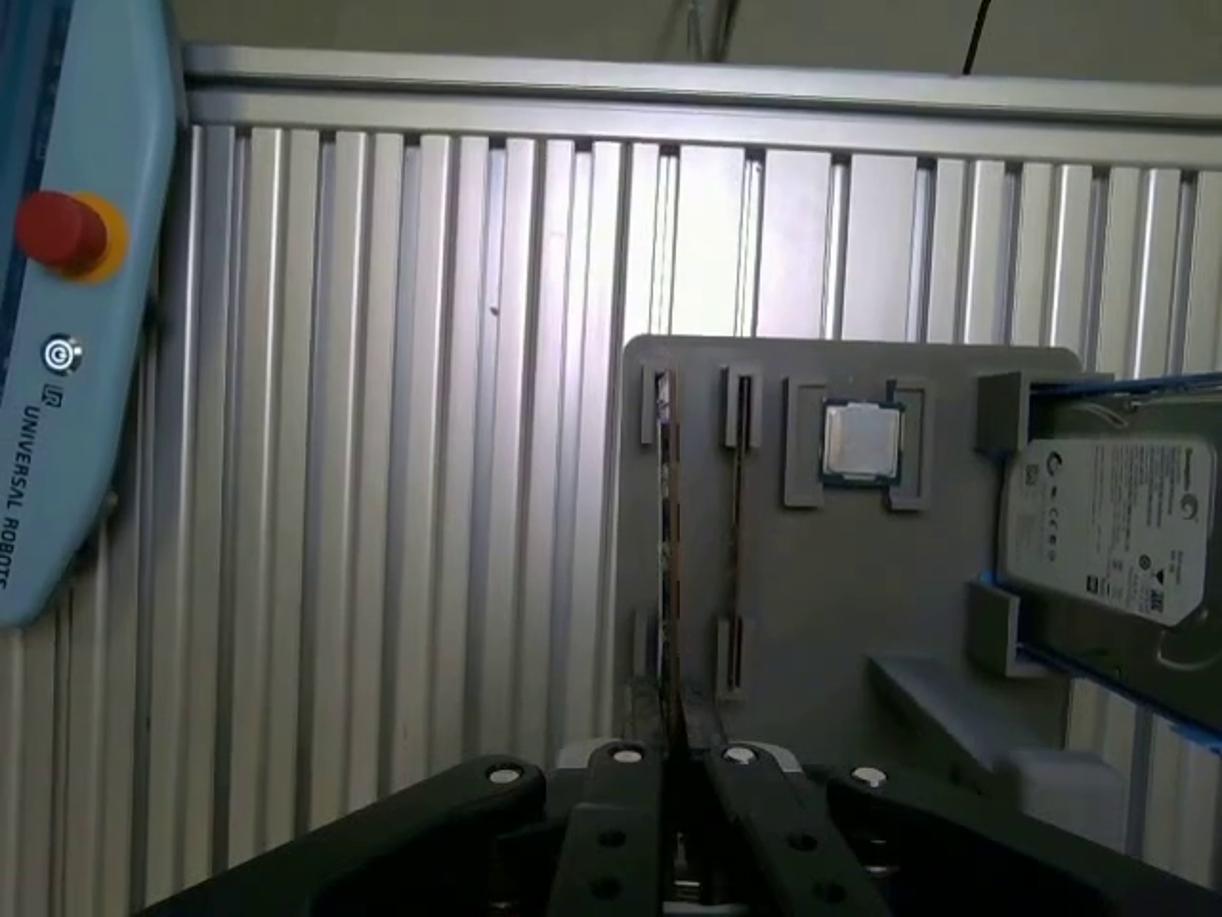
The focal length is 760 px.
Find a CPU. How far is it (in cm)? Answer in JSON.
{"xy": [860, 438], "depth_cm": 32.7}
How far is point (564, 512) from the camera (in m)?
0.35
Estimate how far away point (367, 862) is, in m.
0.08
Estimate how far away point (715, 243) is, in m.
0.34
